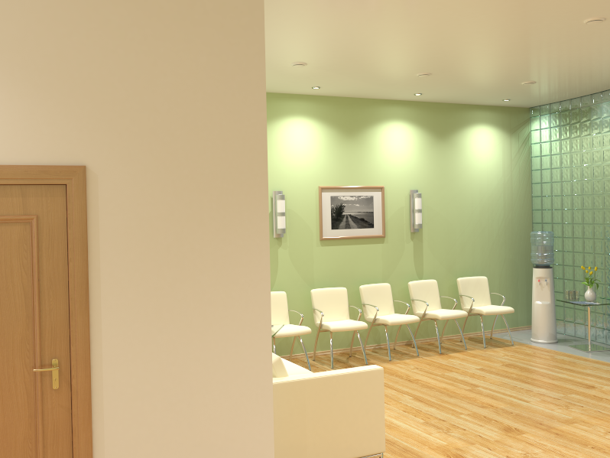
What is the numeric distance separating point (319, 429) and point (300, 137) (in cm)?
474

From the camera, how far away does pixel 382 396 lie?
484cm

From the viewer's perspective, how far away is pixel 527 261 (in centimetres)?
1037

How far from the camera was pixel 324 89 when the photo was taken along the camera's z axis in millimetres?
8338

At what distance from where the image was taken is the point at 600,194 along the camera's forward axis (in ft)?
30.0

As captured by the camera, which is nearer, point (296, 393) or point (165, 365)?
point (165, 365)

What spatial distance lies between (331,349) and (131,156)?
500 centimetres

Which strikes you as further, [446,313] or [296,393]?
[446,313]

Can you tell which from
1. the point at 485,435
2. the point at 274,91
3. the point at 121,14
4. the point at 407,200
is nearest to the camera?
the point at 121,14

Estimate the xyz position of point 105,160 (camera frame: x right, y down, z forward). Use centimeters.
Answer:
(-105, -36, 353)

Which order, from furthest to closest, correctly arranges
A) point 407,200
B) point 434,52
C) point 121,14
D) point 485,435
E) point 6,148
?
point 407,200 > point 434,52 > point 485,435 > point 121,14 > point 6,148

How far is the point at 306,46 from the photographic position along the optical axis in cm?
610

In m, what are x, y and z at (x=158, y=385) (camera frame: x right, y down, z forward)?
(-0.79, 0.85, 3.67)

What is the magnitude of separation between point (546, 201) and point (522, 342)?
2185 millimetres

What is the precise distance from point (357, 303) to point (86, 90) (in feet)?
19.9

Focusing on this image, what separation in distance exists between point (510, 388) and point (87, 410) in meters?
4.83

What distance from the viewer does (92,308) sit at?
351 cm

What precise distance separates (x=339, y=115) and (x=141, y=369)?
230 inches

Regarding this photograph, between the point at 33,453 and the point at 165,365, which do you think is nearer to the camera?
the point at 33,453

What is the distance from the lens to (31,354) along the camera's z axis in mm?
3388

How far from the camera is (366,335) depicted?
29.8 feet

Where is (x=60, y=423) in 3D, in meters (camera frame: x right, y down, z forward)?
(-1.25, 1.00, 3.46)

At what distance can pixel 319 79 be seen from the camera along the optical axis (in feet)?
25.2
